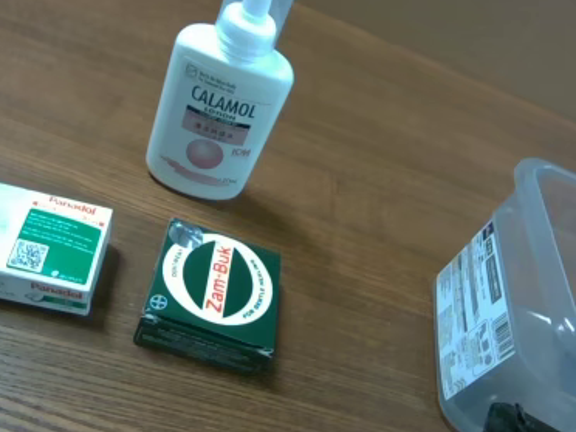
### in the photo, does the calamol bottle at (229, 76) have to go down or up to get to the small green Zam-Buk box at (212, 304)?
Down

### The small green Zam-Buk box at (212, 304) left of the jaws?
Yes

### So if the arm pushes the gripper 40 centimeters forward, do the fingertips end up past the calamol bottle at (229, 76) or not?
Yes

